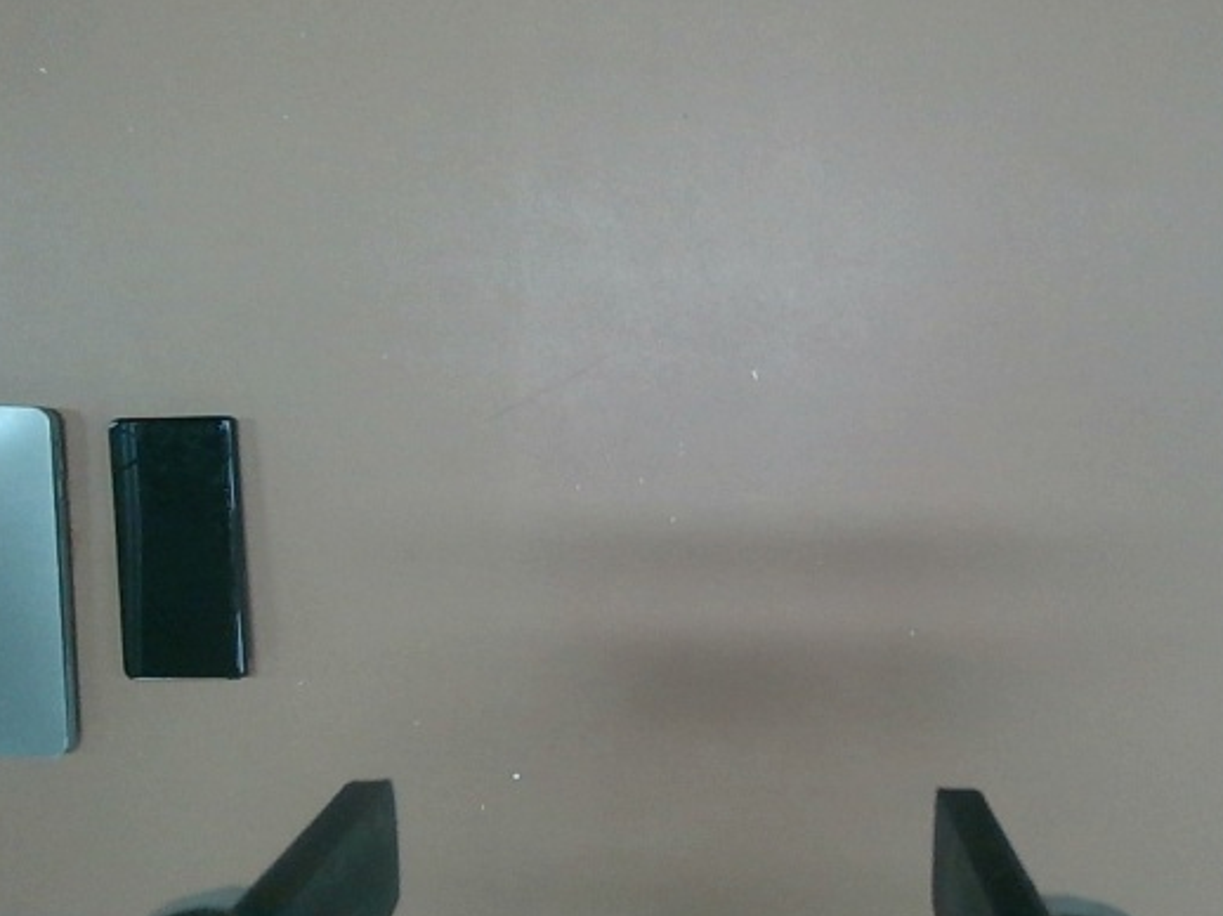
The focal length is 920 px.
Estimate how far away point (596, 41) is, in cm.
51.4
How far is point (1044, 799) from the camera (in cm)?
55.6
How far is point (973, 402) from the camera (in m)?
0.53
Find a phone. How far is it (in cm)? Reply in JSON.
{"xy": [175, 466], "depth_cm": 53.2}
